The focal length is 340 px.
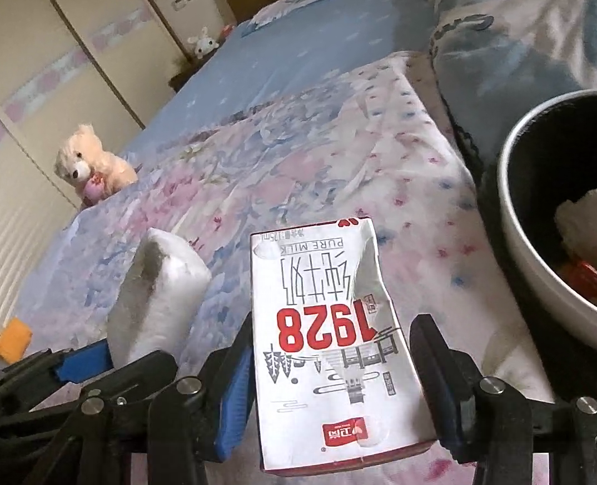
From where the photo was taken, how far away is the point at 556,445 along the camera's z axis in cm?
5.2

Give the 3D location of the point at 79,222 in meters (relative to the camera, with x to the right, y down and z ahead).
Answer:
(-0.467, -0.038, 0.620)

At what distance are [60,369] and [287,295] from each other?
0.155 metres

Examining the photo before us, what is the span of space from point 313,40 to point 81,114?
1.430m

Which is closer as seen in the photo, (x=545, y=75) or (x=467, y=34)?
(x=545, y=75)

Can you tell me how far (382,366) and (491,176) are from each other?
178 mm

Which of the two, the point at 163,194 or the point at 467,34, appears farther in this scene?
the point at 163,194

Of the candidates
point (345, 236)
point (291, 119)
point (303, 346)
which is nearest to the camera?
point (303, 346)

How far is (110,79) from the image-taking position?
1728 millimetres

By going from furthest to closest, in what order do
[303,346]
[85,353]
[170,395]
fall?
[85,353]
[303,346]
[170,395]

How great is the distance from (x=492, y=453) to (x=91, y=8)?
2.560 m

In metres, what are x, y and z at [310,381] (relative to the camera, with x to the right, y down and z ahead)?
(0.003, 0.038, 0.090)

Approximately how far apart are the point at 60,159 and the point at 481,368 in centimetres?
80.4

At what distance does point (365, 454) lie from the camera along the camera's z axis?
0.241 ft

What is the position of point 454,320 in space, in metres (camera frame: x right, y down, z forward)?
(0.074, 0.038, 0.148)

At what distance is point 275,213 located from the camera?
11.01 inches

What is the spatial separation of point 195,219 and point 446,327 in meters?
0.274

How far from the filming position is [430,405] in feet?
0.259

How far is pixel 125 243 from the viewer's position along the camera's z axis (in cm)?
41.8

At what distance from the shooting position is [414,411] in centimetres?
7.9

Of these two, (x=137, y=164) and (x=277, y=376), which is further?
(x=137, y=164)

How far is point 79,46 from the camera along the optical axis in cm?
150.4

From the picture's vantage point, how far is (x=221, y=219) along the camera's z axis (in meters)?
0.320
